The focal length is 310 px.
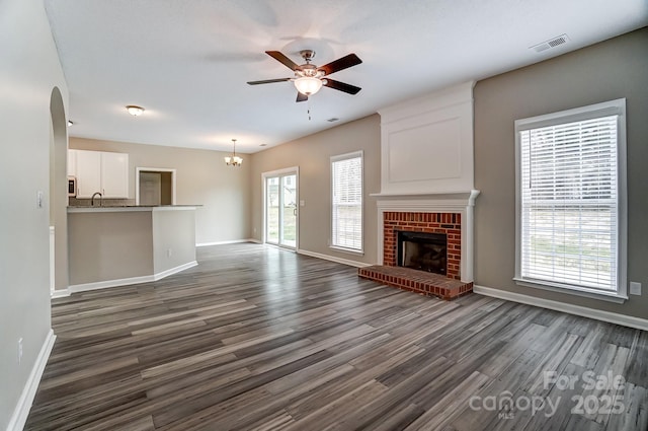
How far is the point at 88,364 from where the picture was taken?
2.29 m

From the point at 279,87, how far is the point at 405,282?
3.16 metres

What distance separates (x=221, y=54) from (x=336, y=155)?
3.37m

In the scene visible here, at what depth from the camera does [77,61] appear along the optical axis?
3412 millimetres

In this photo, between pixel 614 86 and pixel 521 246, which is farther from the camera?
pixel 521 246

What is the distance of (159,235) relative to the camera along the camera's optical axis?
4.89 metres

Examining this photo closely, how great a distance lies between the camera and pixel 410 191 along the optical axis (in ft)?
15.8

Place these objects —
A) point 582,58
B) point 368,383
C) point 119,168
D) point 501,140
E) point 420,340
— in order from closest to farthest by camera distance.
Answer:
point 368,383 → point 420,340 → point 582,58 → point 501,140 → point 119,168

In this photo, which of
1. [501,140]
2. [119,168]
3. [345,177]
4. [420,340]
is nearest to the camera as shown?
[420,340]

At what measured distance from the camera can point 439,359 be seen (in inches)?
92.3

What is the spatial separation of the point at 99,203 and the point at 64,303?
14.1 feet

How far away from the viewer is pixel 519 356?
2.39 meters

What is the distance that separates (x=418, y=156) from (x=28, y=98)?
433 cm

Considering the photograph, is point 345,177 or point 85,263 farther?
point 345,177

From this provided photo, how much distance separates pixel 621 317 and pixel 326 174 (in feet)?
16.3

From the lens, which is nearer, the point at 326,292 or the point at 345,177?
the point at 326,292

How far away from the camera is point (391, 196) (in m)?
5.02

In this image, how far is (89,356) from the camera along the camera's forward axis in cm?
241

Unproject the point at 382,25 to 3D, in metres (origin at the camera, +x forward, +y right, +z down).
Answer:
(2.78, 0.53, -1.72)

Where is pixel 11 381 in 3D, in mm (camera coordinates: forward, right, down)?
(1602, -1633, 868)

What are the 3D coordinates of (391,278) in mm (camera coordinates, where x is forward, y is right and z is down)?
(4410, 969, 904)

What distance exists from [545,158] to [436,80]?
1.60 metres

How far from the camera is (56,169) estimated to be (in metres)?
3.90
